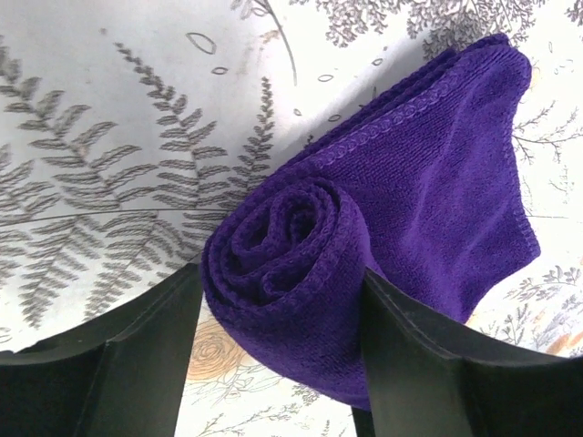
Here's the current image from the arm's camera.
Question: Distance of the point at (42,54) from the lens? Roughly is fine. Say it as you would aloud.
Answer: nine centimetres

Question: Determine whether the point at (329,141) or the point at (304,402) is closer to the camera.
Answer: the point at (329,141)

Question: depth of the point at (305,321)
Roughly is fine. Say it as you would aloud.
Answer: twelve centimetres

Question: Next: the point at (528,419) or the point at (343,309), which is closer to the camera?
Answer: the point at (528,419)

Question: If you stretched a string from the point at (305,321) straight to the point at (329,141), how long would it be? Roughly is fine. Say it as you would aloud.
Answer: six centimetres

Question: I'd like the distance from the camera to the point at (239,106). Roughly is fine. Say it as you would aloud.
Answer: twelve centimetres

